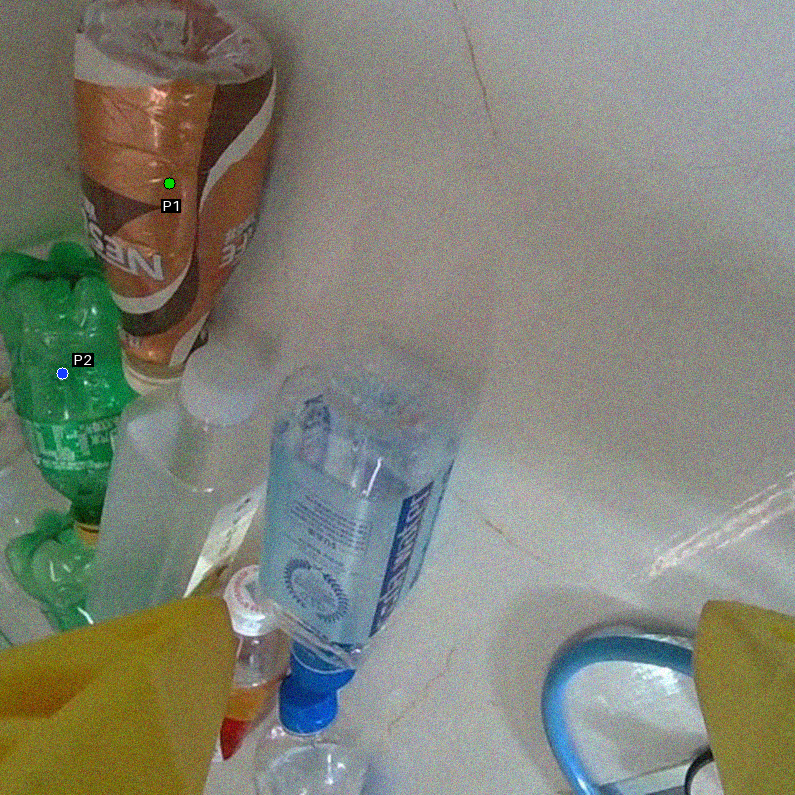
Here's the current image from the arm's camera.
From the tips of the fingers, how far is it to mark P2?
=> about 26.7 centimetres
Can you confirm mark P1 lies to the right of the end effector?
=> no
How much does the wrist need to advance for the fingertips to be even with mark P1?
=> about 13.8 centimetres
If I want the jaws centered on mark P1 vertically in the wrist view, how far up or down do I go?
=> up by 4.2 centimetres
